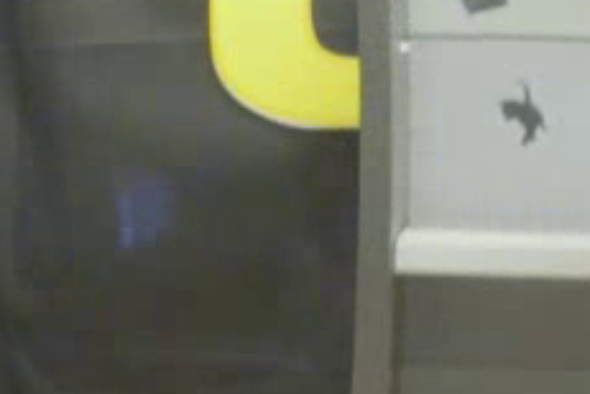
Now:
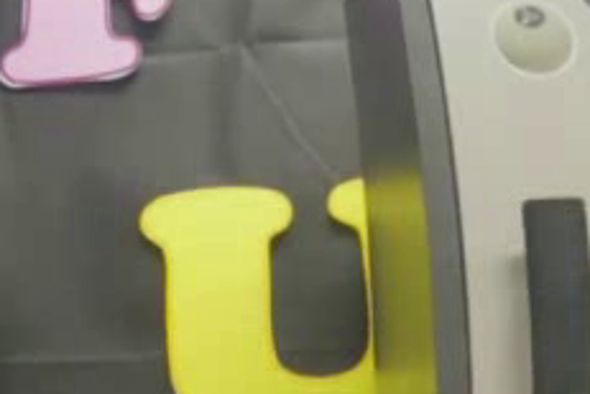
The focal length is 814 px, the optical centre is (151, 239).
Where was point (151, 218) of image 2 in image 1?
out of view
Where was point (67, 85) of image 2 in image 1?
out of view
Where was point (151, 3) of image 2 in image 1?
out of view
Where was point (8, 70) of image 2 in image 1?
out of view
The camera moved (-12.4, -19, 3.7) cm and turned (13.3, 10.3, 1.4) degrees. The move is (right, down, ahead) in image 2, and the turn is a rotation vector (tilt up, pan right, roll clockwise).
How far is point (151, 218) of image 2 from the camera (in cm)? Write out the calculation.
In image 1: out of view, so can't triangulate
Estimated depth ~ 95.1 cm
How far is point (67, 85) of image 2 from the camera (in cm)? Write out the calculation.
In image 1: out of view, so can't triangulate
Estimated depth ~ 102.8 cm
